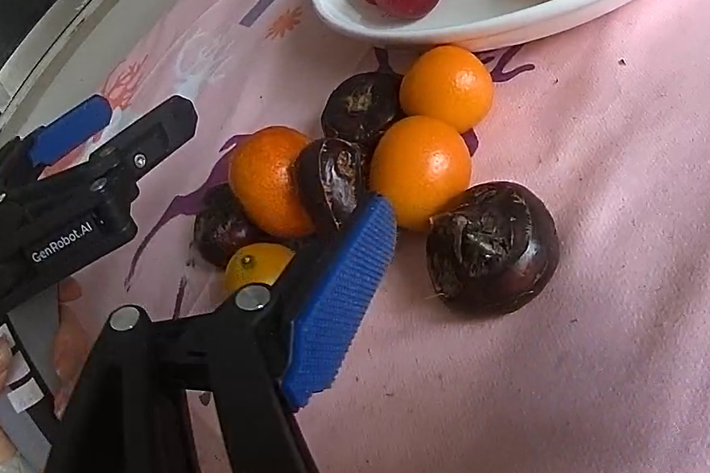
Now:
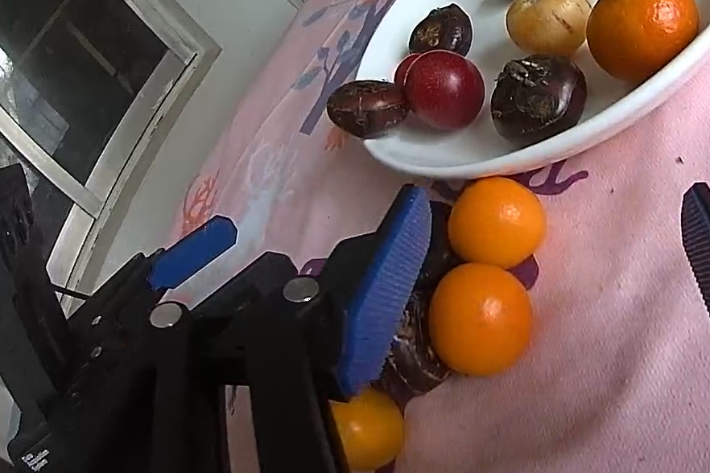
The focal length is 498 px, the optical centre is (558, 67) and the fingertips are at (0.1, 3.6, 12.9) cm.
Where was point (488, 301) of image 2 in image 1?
[435, 156]
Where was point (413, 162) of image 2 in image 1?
[371, 33]
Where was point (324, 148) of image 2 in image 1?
[265, 38]
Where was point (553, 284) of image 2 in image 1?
[493, 154]
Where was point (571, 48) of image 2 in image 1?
out of view
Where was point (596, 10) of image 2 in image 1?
out of view
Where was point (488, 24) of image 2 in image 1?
out of view
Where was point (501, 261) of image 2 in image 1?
[451, 119]
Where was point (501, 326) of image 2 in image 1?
[444, 182]
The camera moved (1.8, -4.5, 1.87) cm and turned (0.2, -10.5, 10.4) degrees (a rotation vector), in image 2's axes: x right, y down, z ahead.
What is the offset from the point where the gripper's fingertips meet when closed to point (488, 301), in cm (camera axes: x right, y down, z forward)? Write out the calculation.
Same point in image 1: (435, 156)
Lens distortion: too large to triangulate
Estimated depth ≈ 14.9 cm
Right of the camera ≈ -2.3 cm
Down from the camera ≈ 7.7 cm
Offset = (right, down, depth) - fingertips = (-2.3, 7.7, 14.9) - (0.1, 3.6, 12.9) = (-2.4, 4.1, 2.0) cm
Between the fingers? no
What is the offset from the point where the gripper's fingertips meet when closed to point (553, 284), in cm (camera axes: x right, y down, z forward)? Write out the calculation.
Same point in image 1: (493, 154)
Lens distortion: too large to triangulate
Estimated depth ≈ 17.3 cm
Right of the camera ≈ -0.2 cm
Down from the camera ≈ 8.1 cm
Offset = (right, down, depth) - fingertips = (-0.2, 8.1, 17.3) - (0.1, 3.6, 12.9) = (-0.3, 4.5, 4.4) cm
Between the fingers? no
